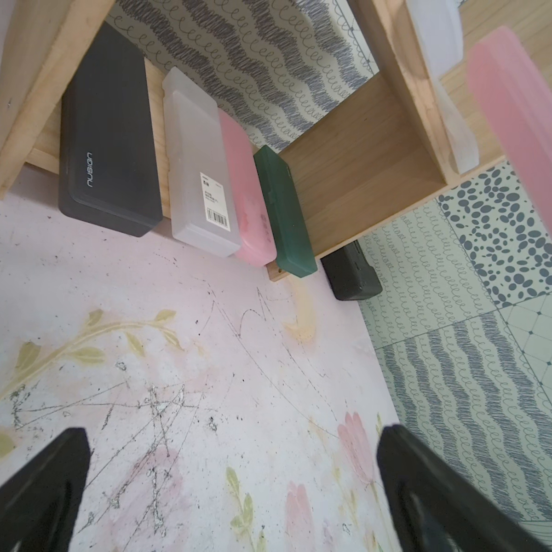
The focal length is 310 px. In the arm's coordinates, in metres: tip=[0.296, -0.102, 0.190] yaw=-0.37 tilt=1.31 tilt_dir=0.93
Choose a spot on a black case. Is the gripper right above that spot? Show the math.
Black case: at (109, 182)
Going straight down, the gripper lands at: (35, 502)
Offset right in the image ≈ -0.048 m (measured in the arm's xy plane; from this camera angle, the point appears right of the landing spot)
Offset up in the image ≈ 0.159 m
Image right, in the arm's axes = (cos(yaw), sin(yaw)) = (cos(-0.37), sin(-0.37)) = (0.932, -0.362)
Image up, in the arm's axes = (-sin(yaw), cos(yaw)) = (0.362, 0.932)
Move = offset right × image right + offset up × image up = -0.048 × (0.932, -0.362) + 0.159 × (0.362, 0.932) = (0.013, 0.166) m
Target = tip + move = (0.296, -0.102) + (0.013, 0.166) = (0.309, 0.064) m
Distance to move = √(0.013² + 0.166²) = 0.167 m
Lined up (within 0.02 m)? 0.167 ≥ 0.02, so no
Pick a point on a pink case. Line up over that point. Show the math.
Pink case: at (256, 251)
Going straight down, the gripper lands at: (35, 502)
Offset right in the image ≈ 0.121 m
Offset up in the image ≈ 0.221 m
Image right, in the arm's axes = (cos(yaw), sin(yaw)) = (cos(-0.37), sin(-0.37)) = (0.932, -0.362)
Image up, in the arm's axes = (-sin(yaw), cos(yaw)) = (0.362, 0.932)
Move = offset right × image right + offset up × image up = 0.121 × (0.932, -0.362) + 0.221 × (0.362, 0.932) = (0.193, 0.162) m
Target = tip + move = (0.296, -0.102) + (0.193, 0.162) = (0.489, 0.060) m
Distance to move = √(0.193² + 0.162²) = 0.252 m
Lined up to begin with (within 0.02 m)? 0.252 ≥ 0.02, so no
